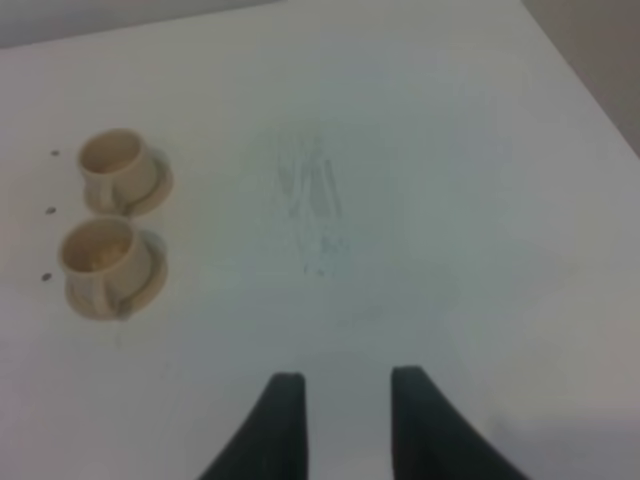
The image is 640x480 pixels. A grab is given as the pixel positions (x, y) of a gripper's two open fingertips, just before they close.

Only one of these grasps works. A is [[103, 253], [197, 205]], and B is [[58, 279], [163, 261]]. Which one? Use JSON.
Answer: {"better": "B", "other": "finger_hits_object"}

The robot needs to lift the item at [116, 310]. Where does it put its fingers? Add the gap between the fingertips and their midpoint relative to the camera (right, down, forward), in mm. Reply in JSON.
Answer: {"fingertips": [[57, 292], [160, 239]], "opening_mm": 78, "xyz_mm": [-152, 18, 439]}

